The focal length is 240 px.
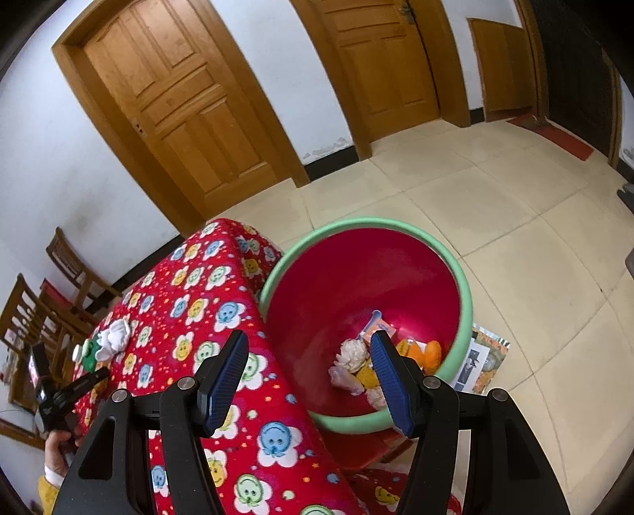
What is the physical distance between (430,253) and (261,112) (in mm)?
1297

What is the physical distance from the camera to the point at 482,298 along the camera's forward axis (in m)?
0.659

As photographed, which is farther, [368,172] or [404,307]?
[368,172]

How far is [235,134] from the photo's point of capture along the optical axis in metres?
1.364

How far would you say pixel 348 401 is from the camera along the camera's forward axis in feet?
1.237

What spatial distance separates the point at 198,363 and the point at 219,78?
5.190ft

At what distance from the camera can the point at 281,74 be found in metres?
0.991

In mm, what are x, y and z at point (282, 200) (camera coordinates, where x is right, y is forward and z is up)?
(-185, 1508, 451)

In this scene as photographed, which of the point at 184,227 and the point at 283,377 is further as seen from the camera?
the point at 184,227

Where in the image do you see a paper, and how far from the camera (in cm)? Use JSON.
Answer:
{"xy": [481, 364], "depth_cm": 33.4}

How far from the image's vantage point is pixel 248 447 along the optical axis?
0.151m

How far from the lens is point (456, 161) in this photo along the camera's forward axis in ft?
3.704

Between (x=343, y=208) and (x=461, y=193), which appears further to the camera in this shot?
(x=343, y=208)

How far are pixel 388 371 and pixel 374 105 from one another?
5.925 feet

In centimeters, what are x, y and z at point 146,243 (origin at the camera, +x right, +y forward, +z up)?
(-127.4, 156.5, 21.0)

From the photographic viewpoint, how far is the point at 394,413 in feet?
0.241

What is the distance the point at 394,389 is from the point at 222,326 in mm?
208

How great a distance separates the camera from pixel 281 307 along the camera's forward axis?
0.327 m
